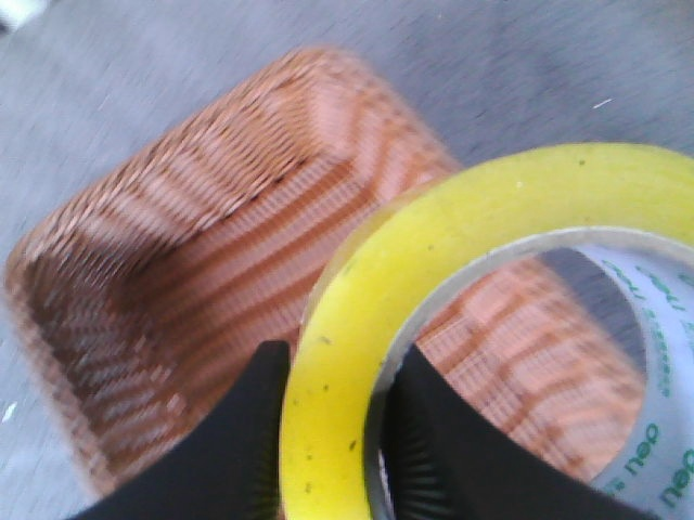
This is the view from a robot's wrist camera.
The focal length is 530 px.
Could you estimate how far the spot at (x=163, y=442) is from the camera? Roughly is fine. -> Roughly 12in.
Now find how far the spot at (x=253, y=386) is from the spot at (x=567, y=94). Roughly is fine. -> Roughly 13in.
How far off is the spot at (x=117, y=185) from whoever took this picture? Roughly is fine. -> Roughly 12in.
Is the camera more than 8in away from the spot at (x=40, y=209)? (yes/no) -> Yes.
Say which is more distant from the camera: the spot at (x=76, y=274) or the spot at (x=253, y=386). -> The spot at (x=76, y=274).
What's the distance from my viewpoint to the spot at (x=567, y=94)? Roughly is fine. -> Roughly 14in.
